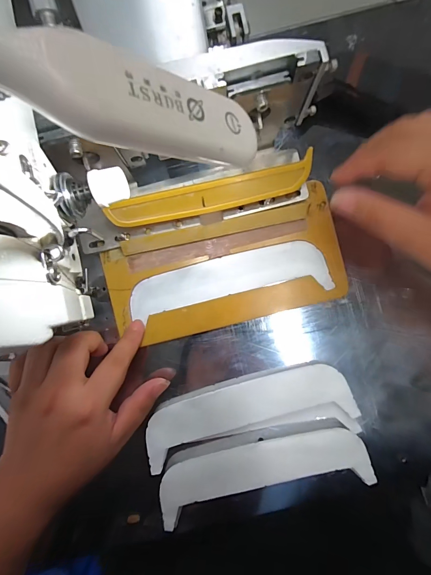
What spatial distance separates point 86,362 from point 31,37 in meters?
0.229

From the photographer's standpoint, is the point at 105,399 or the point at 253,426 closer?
the point at 105,399

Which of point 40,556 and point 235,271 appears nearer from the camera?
point 235,271

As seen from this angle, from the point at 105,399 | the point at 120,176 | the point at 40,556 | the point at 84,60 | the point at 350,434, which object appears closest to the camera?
the point at 84,60

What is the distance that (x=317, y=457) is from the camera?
0.290m

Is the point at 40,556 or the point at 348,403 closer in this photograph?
the point at 348,403

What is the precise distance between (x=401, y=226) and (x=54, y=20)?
0.287 m

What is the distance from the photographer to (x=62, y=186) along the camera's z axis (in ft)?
0.527

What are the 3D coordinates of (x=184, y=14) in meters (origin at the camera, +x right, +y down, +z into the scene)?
(-0.022, -0.197, 0.227)

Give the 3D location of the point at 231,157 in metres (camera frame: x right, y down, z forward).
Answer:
(0.006, -0.053, 0.128)

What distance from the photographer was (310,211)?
11.99 inches

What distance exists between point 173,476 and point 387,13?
49.6 cm

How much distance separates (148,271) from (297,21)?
0.292 meters

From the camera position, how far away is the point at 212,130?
0.119 m

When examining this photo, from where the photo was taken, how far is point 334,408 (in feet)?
0.966

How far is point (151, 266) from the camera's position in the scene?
314 mm

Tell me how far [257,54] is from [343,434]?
1.027 ft

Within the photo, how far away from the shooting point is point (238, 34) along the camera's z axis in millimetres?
228

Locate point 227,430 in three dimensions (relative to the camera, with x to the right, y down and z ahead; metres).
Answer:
(0.011, 0.133, 0.293)

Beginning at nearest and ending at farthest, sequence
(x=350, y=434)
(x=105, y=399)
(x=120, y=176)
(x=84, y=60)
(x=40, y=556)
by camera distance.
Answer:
(x=84, y=60) → (x=120, y=176) → (x=105, y=399) → (x=350, y=434) → (x=40, y=556)

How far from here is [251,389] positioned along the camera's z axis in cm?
29.7

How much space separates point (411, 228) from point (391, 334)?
137 mm

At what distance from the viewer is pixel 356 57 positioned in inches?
11.29
